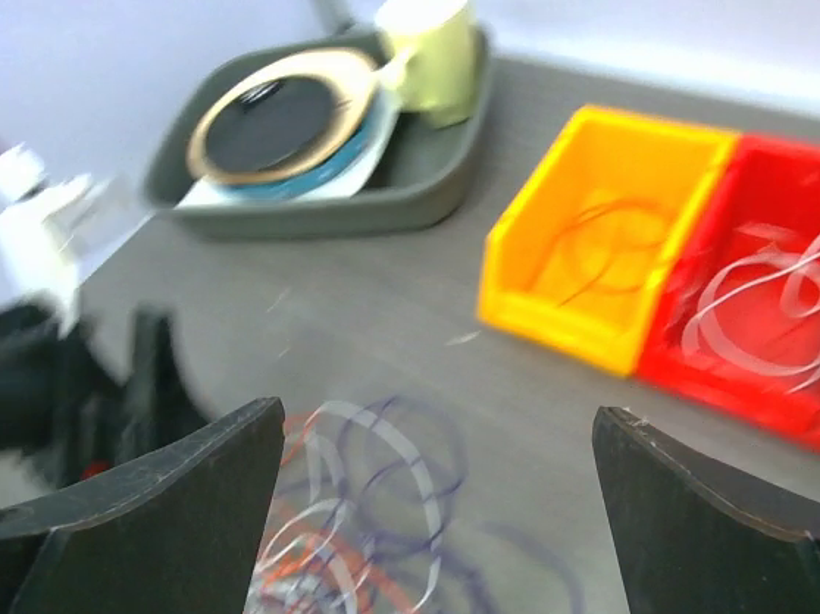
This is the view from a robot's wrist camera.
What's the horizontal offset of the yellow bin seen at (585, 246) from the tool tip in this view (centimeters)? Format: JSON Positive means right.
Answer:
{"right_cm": 11.6}
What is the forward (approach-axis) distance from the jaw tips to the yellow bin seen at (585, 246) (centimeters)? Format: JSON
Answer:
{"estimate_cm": 28.9}
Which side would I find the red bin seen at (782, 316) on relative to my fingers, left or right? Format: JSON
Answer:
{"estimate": "right"}
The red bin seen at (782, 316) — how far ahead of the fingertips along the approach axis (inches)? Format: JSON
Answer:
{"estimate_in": 7.6}
